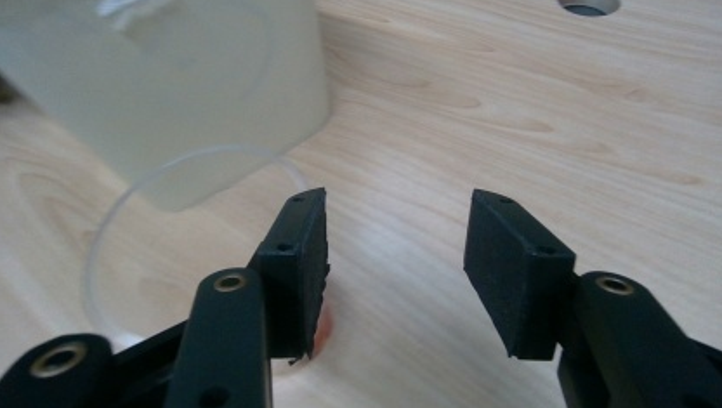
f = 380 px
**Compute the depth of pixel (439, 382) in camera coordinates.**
17.2 centimetres

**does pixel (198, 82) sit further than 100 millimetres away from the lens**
yes

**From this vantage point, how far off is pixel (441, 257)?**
20.7 centimetres

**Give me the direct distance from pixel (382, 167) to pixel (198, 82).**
11.8 centimetres

